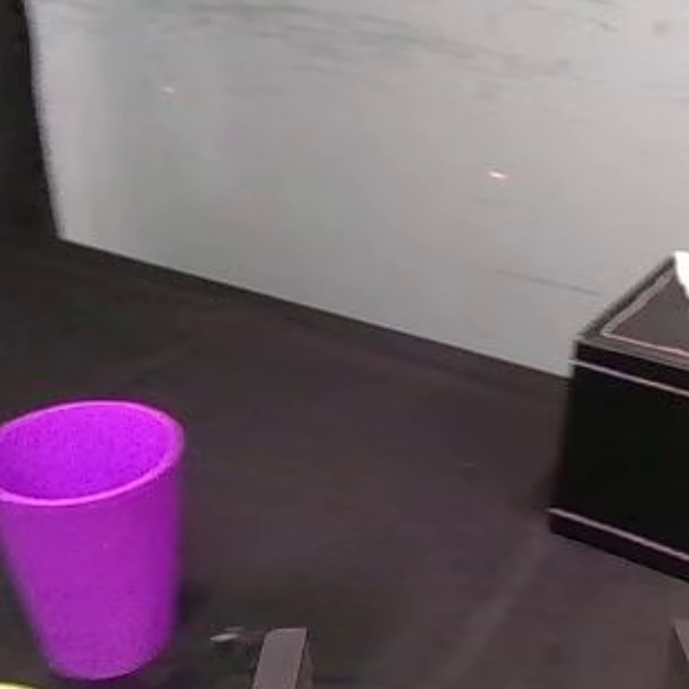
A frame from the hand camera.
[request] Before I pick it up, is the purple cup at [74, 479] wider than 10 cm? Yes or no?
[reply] no
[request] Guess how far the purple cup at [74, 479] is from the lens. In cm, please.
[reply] 32.2
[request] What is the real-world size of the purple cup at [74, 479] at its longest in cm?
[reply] 9.3
